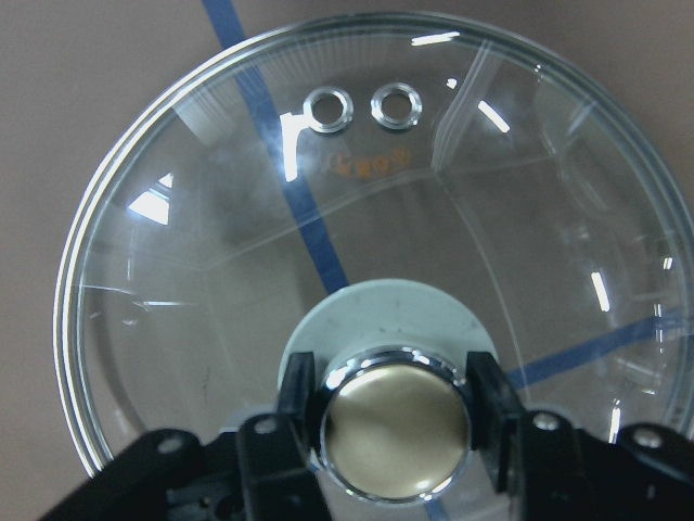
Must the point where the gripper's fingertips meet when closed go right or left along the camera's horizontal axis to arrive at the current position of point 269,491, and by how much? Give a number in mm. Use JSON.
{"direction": "left", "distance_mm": 25}

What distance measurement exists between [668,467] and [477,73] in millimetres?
149

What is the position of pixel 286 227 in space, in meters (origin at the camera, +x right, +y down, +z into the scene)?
(-0.028, -0.013, 0.203)

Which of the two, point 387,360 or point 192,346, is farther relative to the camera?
point 192,346

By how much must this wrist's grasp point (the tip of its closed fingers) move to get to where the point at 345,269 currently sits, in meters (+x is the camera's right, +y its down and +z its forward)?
(-0.016, -0.034, 0.049)

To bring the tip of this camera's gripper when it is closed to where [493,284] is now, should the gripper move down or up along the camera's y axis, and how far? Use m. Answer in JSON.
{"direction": "up", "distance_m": 0.028}

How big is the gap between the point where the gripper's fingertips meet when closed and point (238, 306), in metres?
0.080

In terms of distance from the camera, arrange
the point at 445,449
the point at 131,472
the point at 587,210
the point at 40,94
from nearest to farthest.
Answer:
the point at 131,472 < the point at 445,449 < the point at 40,94 < the point at 587,210

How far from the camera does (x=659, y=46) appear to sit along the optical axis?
7.70 inches

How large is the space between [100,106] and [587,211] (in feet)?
0.640

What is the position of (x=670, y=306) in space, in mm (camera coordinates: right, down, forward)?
(137, 21, 220)

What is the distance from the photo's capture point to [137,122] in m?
0.189

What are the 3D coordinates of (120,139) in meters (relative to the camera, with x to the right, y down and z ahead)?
(-0.088, -0.045, 0.190)

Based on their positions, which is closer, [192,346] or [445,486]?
[445,486]

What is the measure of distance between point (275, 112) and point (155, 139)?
0.153ft

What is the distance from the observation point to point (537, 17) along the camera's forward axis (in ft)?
0.625

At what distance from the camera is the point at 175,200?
198 mm

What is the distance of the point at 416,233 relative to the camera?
207 mm

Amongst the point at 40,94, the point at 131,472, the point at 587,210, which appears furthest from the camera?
the point at 587,210

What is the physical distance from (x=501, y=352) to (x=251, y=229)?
119 millimetres

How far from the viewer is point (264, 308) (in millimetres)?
210

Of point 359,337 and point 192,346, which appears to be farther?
point 192,346

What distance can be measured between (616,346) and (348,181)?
0.455 ft

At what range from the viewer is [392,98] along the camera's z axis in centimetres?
19.4

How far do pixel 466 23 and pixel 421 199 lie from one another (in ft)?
0.220

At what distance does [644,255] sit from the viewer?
215 millimetres

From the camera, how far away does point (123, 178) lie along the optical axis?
0.639 ft
